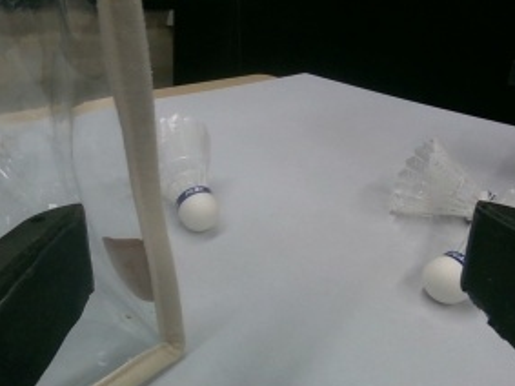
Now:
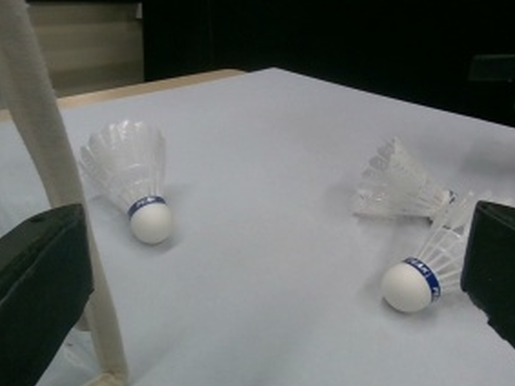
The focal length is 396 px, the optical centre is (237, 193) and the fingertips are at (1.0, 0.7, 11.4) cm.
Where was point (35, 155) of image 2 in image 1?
[128, 145]
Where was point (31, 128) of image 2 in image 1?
[131, 121]
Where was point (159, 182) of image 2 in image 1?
[205, 174]
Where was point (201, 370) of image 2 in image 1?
[251, 345]
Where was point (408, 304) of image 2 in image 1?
[448, 296]
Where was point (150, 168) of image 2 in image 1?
[196, 160]
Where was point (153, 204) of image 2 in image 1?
[201, 194]
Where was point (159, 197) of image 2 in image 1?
[206, 187]
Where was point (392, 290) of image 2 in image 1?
[432, 282]
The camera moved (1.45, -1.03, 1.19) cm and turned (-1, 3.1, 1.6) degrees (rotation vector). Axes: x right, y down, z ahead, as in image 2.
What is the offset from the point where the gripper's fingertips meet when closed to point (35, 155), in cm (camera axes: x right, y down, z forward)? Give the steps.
In image 1: (128, 145)
Lens distortion: small
With the camera's turn undone = (128, 145) rotated by (1, -3.1, -1.6) degrees = (103, 141)
Parallax in x = 103 - 35 = 68 px
Pixels from centre = 103 - 237 = -134 px
Depth = (focal length × move right - pixels from centre × move ahead) / parallax = (396 × 1.45 - (-134) × 1.19) / 68 = (574.2 - (-159.46)) / 68 = 733.66 / 68 = 10.8 cm
Right of the camera = (x - centre x) × depth / focal length = (35 - 237) × 10.8 / 396 = -5.5 cm
Down from the camera = (y - centre y) × depth / focal length = (155 - 193) × 10.8 / 396 = -1.0 cm
Offset = (right, down, depth) - fingertips = (-5.5, -1.0, 10.8) - (1.0, 0.7, 11.4) = (-6.5, -1.7, -0.6) cm
If I closed now, would that point be between the fingertips? no
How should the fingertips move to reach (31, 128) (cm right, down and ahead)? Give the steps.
In image 1: (131, 121)
Lens distortion: small
With the camera's turn undone = (131, 121) rotated by (1, -3.1, -1.6) degrees = (105, 116)
Parallax in x = 105 - 31 = 74 px
Pixels from centre = 105 - 237 = -132 px
Depth = (focal length × move right - pixels from centre × move ahead) / parallax = (396 × 1.45 - (-132) × 1.19) / 74 = (574.2 - (-157.08)) / 74 = 731.28 / 74 = 9.9 cm
Right of the camera = (x - centre x) × depth / focal length = (31 - 237) × 9.9 / 396 = -5.2 cm
Down from the camera = (y - centre y) × depth / focal length = (128 - 193) × 9.9 / 396 = -1.6 cm
Offset = (right, down, depth) - fingertips = (-5.2, -1.6, 9.9) - (1.0, 0.7, 11.4) = (-6.2, -2.3, -1.5) cm
If I closed now, would that point be between the fingertips? no
